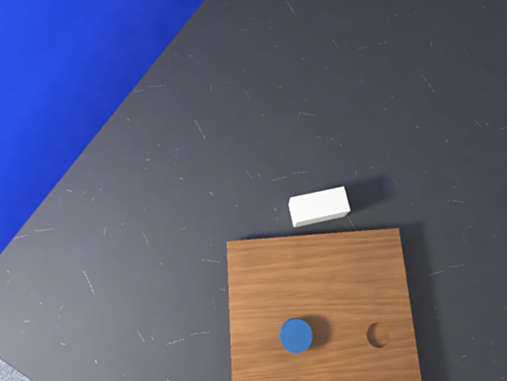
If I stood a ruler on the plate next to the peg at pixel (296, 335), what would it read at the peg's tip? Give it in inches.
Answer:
0.7
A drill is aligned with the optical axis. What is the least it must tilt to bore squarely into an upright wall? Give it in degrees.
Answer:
77
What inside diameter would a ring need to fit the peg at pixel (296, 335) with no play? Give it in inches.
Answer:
1.4
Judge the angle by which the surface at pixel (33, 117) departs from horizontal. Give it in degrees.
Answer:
90
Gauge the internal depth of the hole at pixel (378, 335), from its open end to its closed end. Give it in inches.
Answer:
0.3
